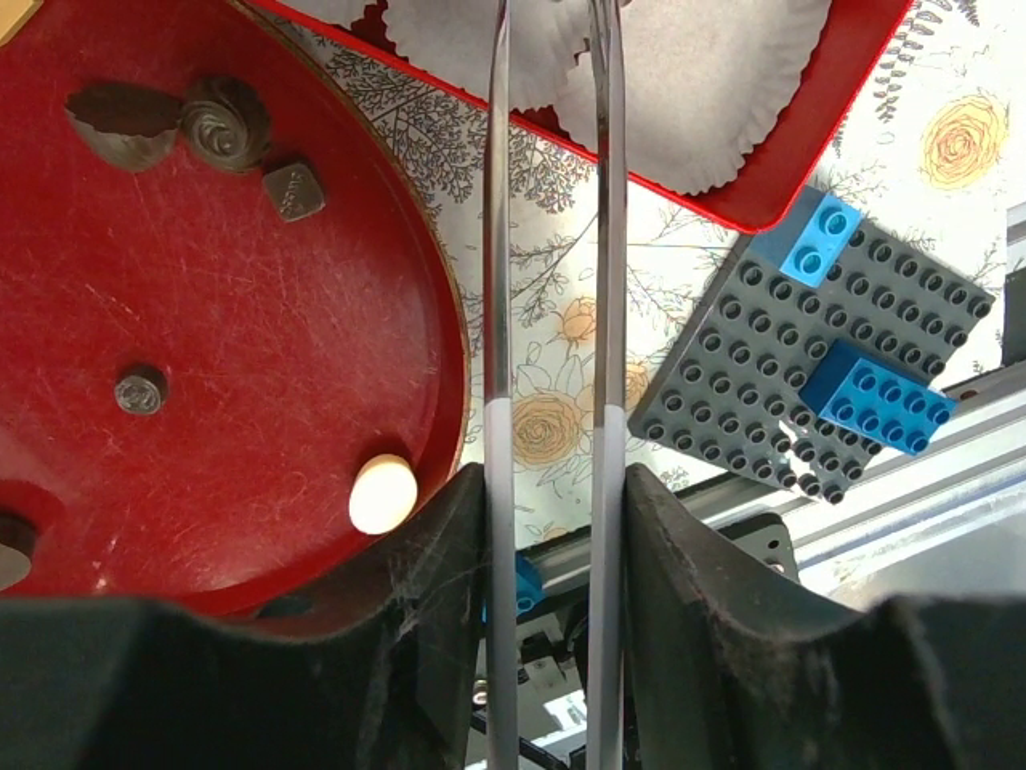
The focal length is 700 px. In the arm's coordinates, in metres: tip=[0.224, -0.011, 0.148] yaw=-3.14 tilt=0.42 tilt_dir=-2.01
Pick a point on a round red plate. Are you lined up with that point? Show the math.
Round red plate: at (68, 268)
Where the gripper would land: (490, 265)
Offset right in the image ≈ -0.150 m
Offset up in the image ≈ 0.011 m
Image right, in the arm's axes = (cos(yaw), sin(yaw)) = (cos(-3.14), sin(-3.14)) = (-1.000, -0.002)
Image up, in the arm's axes = (-sin(yaw), cos(yaw)) = (0.002, -1.000)
Move = offset right * image right + offset up * image up = -0.150 * (-1.000, -0.002) + 0.011 * (0.002, -1.000) = (0.150, -0.011) m
New position = tip + move = (0.224, -0.011) + (0.150, -0.011) = (0.374, -0.022) m
Distance to move = sqrt(0.150^2 + (-0.011)^2) = 0.150 m
Lined up (within 0.02 m)? 0.150 >= 0.02, so no
